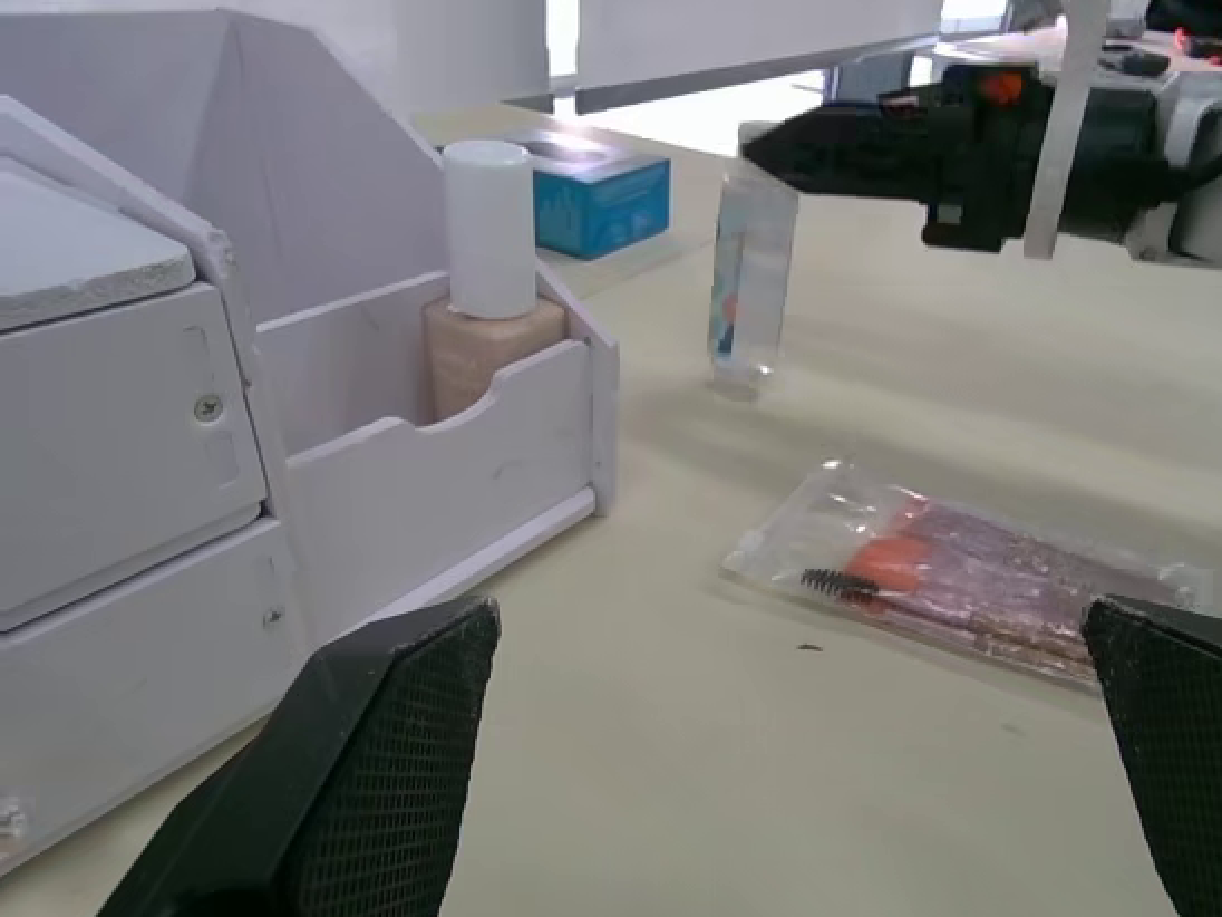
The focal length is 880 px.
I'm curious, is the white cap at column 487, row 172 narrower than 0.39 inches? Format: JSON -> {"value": false}
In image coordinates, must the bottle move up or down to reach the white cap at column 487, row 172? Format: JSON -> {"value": "up"}
